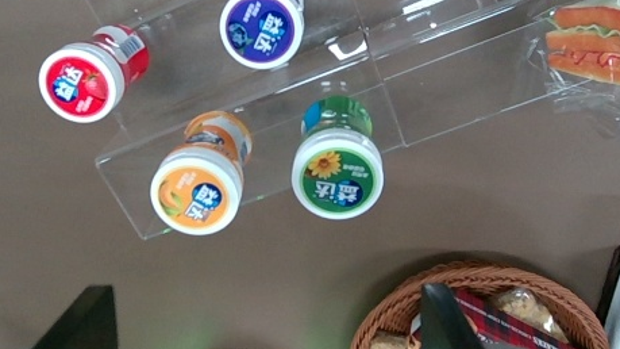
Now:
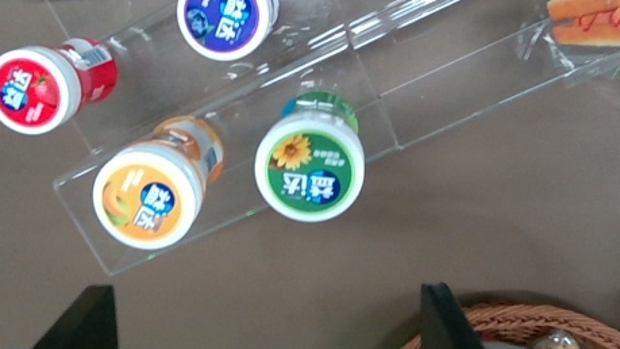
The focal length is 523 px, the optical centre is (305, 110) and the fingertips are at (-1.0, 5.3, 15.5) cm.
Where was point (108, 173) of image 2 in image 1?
[165, 173]
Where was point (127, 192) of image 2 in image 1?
[181, 190]
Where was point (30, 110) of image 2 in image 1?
[80, 102]
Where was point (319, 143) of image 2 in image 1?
[348, 159]
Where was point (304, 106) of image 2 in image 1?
[332, 118]
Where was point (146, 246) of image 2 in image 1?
[193, 232]
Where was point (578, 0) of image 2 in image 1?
[573, 38]
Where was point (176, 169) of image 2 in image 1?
[223, 172]
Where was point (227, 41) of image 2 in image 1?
[264, 53]
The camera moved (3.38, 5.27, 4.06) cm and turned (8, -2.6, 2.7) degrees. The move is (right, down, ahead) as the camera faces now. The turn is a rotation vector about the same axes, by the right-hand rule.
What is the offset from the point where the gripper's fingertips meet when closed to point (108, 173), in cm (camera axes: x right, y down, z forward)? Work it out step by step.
Same point in image 1: (165, 173)
Lens distortion: small
Corrected for the turn = (165, 173) rotated by (-8, 2.6, -2.7) degrees = (192, 254)
Disparity in x = 192 - 108 = 84 px
Pixels from centre = 192 - 305 = -113 px
Depth = (focal length · move right - pixels from centre · move ahead) / disparity = (523 · 3.38 - (-113) · 4.06) / 84 = (1767.74 - (-458.78)) / 84 = 2226.52 / 84 = 26.5 cm
Right of the camera = (x - centre x) · depth / focal length = (108 - 305) · 26.5 / 523 = -10.0 cm
Down from the camera = (y - centre y) · depth / focal length = (173 - 110) · 26.5 / 523 = 3.2 cm
From the fingertips = (right, down, depth) - fingertips = (-10.0, 3.2, 26.5) - (-1.0, 5.3, 15.5) = (-9.0, -2.1, 11.0) cm
Between the fingers? no
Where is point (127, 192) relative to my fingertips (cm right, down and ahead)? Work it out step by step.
Same point in image 1: (181, 190)
Lens distortion: small
Corrected for the turn = (181, 190) rotated by (-8, 2.6, -2.7) degrees = (208, 271)
Disparity in x = 208 - 127 = 81 px
Pixels from centre = 208 - 305 = -97 px
Depth = (focal length · move right - pixels from centre · move ahead) / disparity = (523 · 3.38 - (-97) · 4.06) / 81 = (1767.74 - (-393.82)) / 81 = 2161.56 / 81 = 26.7 cm
Right of the camera = (x - centre x) · depth / focal length = (127 - 305) · 26.7 / 523 = -9.1 cm
Down from the camera = (y - centre y) · depth / focal length = (192 - 110) · 26.7 / 523 = 4.2 cm
From the fingertips = (right, down, depth) - fingertips = (-9.1, 4.2, 26.7) - (-1.0, 5.3, 15.5) = (-8.1, -1.1, 11.2) cm
Between the fingers? no
